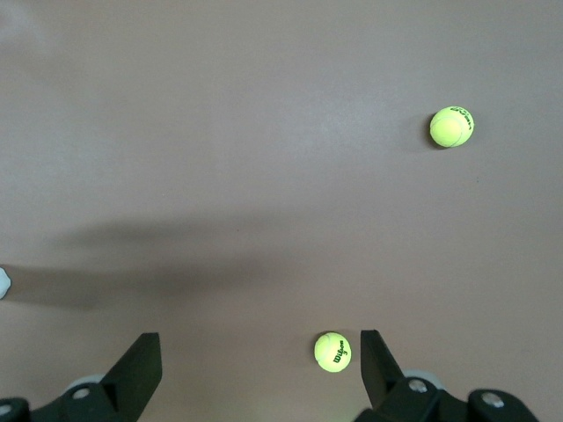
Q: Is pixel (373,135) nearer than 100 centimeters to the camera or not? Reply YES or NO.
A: YES
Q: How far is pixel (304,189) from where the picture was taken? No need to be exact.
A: 62 centimeters
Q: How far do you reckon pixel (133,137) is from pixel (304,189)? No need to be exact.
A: 33 centimeters
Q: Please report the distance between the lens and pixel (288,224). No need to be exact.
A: 63 centimeters
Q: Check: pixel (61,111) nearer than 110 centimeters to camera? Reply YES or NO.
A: YES
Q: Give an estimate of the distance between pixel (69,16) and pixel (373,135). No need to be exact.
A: 57 centimeters
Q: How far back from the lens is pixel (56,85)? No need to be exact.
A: 61 centimeters
